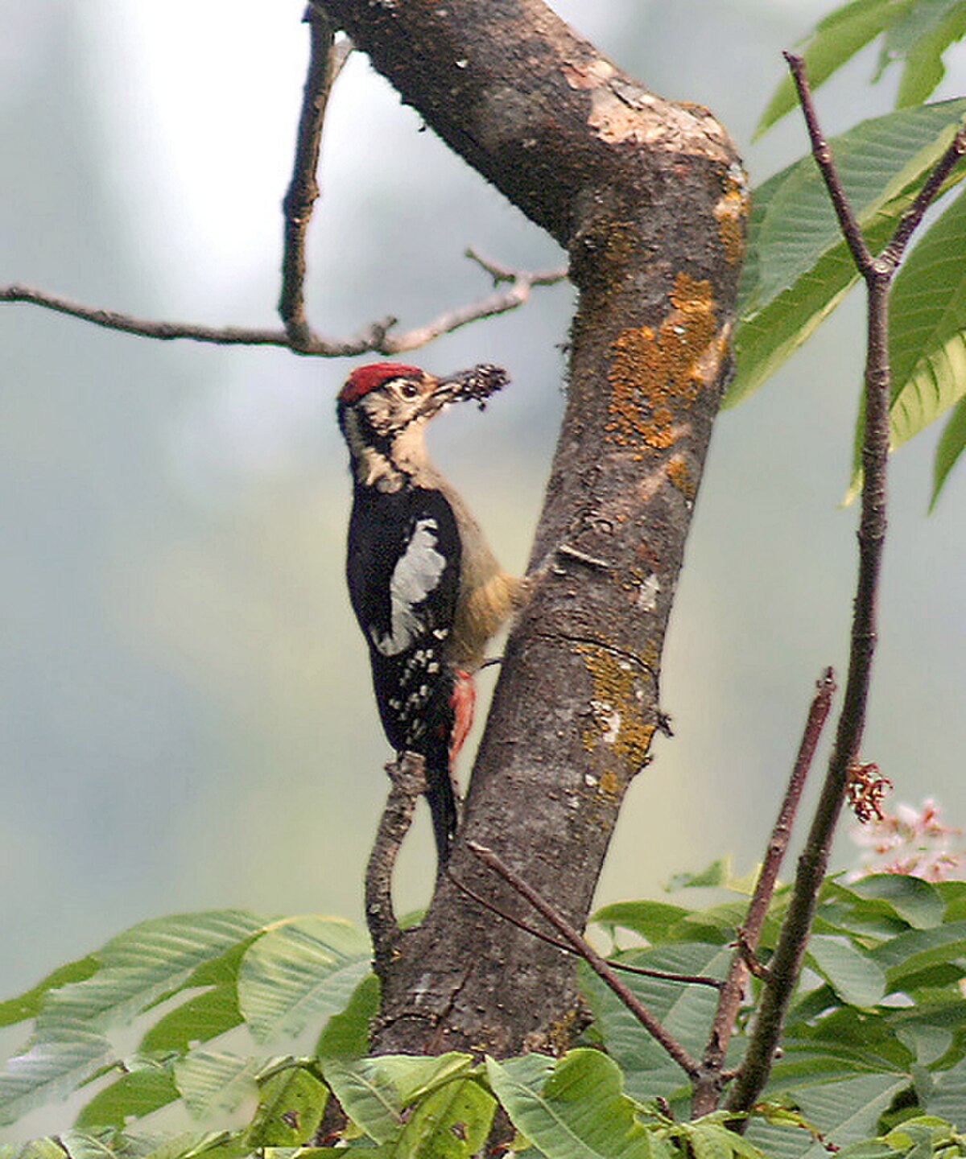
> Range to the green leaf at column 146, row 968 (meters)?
approximately 0.872 metres
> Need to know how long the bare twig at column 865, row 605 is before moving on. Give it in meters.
approximately 0.346 metres
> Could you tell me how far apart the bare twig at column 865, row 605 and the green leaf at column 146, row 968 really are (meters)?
approximately 0.327 metres
